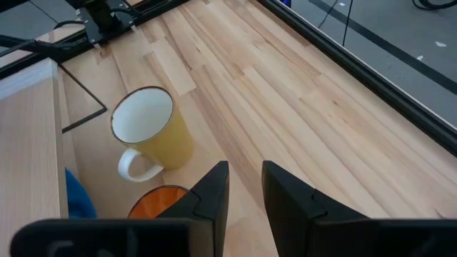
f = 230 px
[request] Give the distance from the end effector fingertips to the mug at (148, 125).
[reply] Roughly 24.4 cm.
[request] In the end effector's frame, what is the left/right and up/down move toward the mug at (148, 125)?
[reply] Left by 12.1 cm / down by 5.0 cm.
